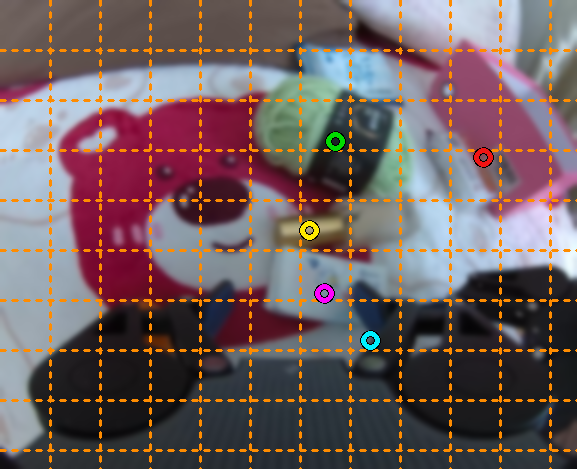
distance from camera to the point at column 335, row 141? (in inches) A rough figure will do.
about 7 inches
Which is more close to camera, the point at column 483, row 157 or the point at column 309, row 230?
the point at column 309, row 230
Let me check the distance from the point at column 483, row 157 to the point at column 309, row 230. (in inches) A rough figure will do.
about 9 inches
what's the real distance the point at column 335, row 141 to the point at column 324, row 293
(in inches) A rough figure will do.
about 4 inches
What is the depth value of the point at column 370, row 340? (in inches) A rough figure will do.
about 7 inches
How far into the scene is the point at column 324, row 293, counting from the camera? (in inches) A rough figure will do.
about 6 inches
